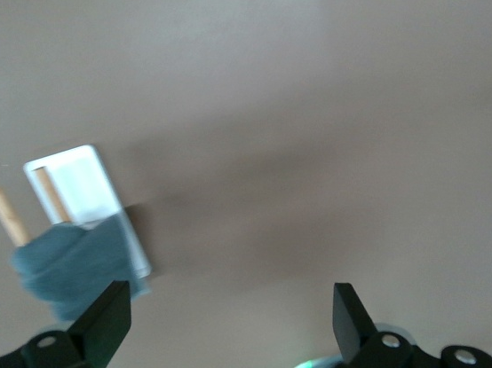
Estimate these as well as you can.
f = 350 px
how far left or right do the fingers have to go to be in line with the towel near <68, 266>
0.241 meters left.
What's the remaining forward stroke to the towel near <68, 266>?
0.285 meters.
From the fingertips, how far forward (along the gripper axis) is the rods near <6, 215>?
0.247 meters.
how far left-right is the rods near <6, 215> relative to the hand
0.292 meters left.
